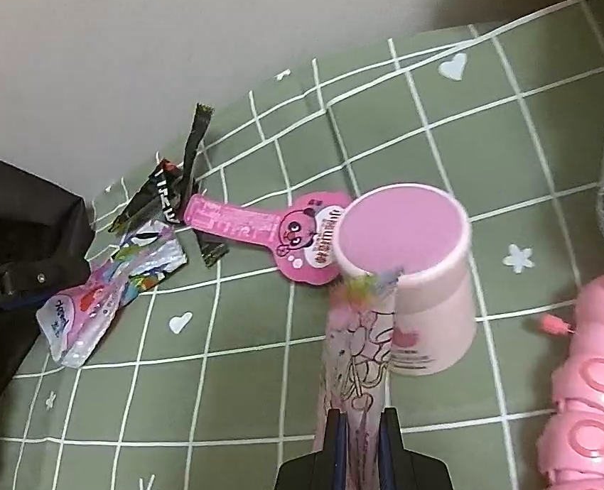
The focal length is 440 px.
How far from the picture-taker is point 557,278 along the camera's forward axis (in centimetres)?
17.3

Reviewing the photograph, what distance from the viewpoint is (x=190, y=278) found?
0.263m

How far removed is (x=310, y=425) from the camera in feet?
0.576

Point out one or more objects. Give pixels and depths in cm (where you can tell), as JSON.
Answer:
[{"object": "pink caterpillar toy", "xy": [593, 399], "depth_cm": 12.2}, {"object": "long clear pink wrapper", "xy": [359, 349]}, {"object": "pink cylinder tub", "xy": [416, 271], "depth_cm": 13.5}, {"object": "pink bear-printed wrapper", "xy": [281, 236], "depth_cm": 23.2}]

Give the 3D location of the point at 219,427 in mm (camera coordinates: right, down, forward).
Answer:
(-40, 83, 189)

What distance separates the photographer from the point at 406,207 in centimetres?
15.4

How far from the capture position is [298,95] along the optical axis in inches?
10.10

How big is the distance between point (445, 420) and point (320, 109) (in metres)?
0.178

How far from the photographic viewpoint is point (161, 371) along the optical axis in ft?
0.730

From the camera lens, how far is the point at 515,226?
0.184 meters

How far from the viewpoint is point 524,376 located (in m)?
0.158

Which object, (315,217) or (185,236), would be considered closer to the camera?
(315,217)

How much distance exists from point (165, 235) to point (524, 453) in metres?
0.244

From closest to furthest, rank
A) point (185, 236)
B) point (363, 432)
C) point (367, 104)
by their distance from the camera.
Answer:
1. point (363, 432)
2. point (367, 104)
3. point (185, 236)

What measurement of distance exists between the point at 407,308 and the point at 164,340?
15.0 cm

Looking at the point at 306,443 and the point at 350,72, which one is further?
the point at 350,72

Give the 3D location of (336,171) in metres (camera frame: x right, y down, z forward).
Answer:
(0.018, -0.041, 0.239)
